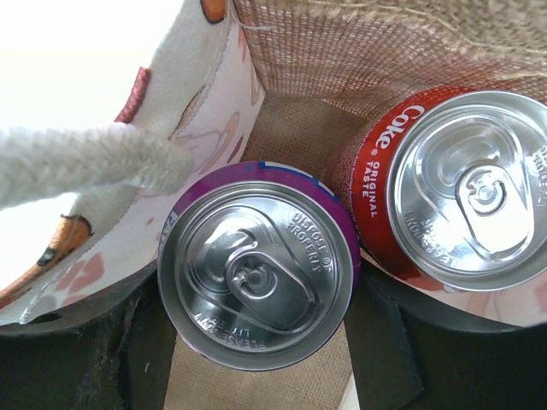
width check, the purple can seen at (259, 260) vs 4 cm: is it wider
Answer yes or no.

yes

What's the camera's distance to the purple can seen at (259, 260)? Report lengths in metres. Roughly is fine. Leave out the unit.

0.09

